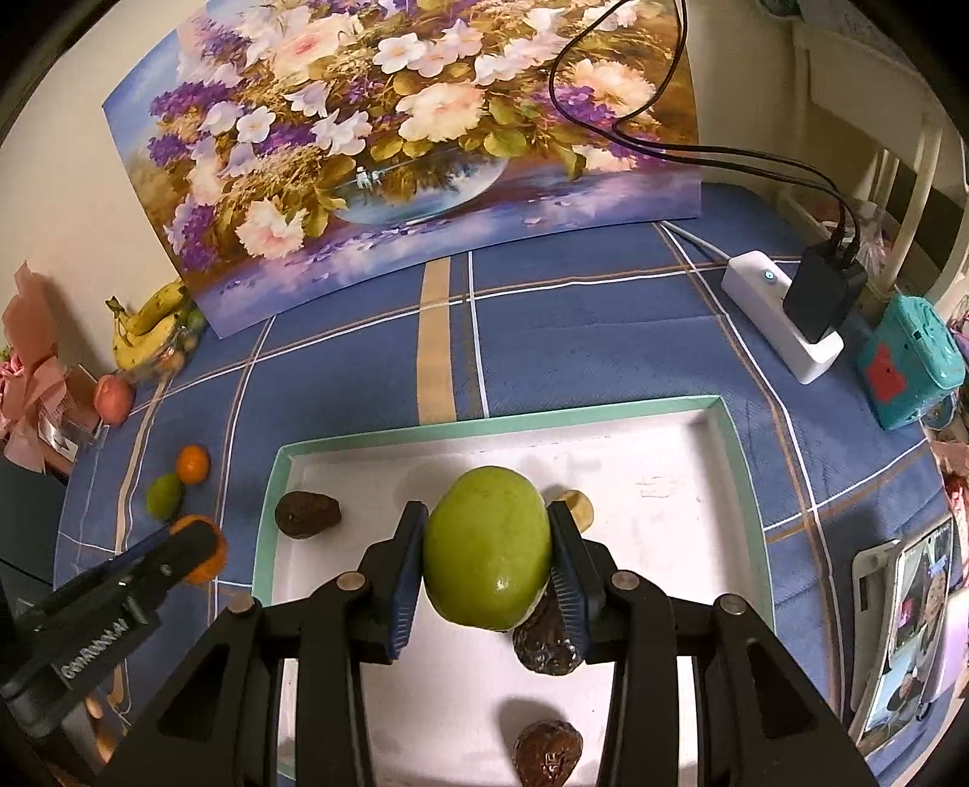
**camera frame is x forward, y left, z up. where is the white power strip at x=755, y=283, in cm?**
(22.0, -21.4, 10.4)

